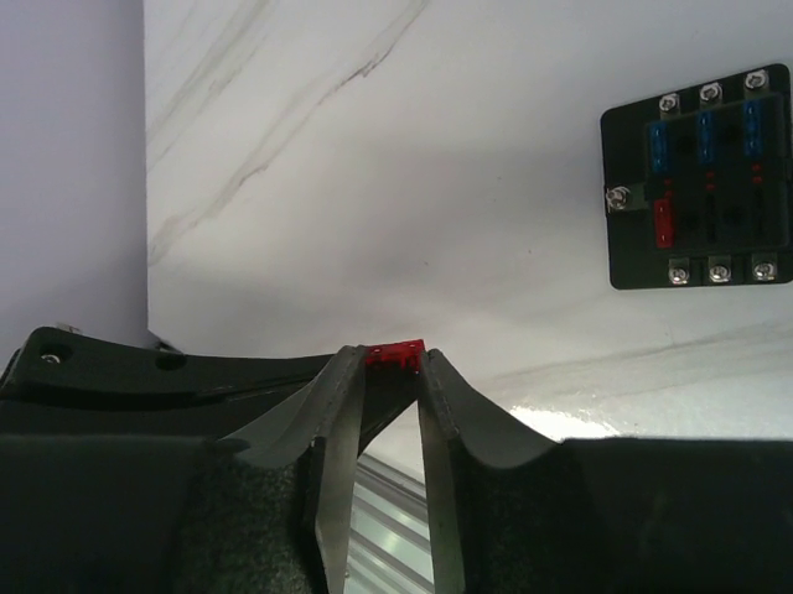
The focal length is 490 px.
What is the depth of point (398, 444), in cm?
34.4
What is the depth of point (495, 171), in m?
0.274
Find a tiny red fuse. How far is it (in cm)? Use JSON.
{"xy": [662, 209], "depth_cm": 19.4}
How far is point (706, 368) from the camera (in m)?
0.213
